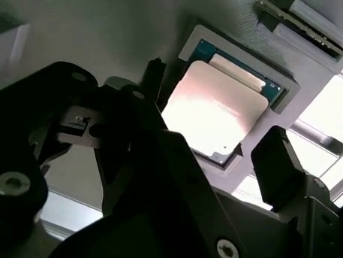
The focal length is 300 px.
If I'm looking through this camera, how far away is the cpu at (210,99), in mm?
142
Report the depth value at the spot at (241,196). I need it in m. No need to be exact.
0.20
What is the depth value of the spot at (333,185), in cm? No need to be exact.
19
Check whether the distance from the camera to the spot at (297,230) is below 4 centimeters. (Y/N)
N.
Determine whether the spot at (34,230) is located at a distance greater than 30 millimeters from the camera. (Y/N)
Y.
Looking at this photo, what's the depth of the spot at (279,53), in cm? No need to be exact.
14
